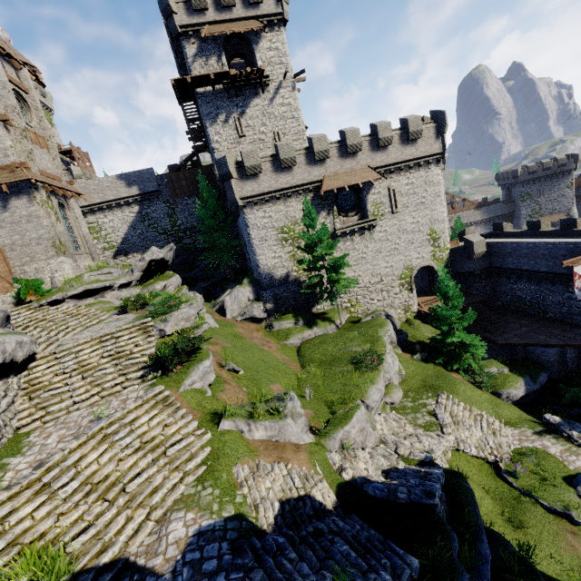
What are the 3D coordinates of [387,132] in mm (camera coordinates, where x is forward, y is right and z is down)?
(25375, 8445, -13837)

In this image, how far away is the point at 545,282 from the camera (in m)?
25.2

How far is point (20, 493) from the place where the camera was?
7332mm

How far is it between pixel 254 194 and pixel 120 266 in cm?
1851

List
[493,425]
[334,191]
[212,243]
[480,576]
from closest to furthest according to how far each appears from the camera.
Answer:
1. [480,576]
2. [493,425]
3. [334,191]
4. [212,243]

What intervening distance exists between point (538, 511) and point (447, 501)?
19.0 feet

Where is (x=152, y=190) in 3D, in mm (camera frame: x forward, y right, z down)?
(34469, -16319, -11902)

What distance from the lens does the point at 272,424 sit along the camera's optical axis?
10945 mm

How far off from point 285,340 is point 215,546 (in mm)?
16448

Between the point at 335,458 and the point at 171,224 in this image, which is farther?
the point at 171,224

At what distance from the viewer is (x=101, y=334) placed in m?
13.7

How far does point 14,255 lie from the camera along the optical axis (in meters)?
19.2

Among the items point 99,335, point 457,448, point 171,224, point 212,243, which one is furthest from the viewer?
point 171,224

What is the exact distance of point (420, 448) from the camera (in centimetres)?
1353

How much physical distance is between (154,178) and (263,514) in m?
36.2

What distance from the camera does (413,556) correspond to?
7426 millimetres

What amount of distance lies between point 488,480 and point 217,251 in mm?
28336

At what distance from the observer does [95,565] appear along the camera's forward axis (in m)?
6.44

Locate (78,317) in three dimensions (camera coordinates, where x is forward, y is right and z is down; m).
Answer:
(17.78, -12.97, 1.64)

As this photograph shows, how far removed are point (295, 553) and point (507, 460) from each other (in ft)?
43.5

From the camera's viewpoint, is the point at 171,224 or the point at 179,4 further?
the point at 171,224

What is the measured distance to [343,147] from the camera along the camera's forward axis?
2534cm

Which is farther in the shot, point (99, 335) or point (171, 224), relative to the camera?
point (171, 224)
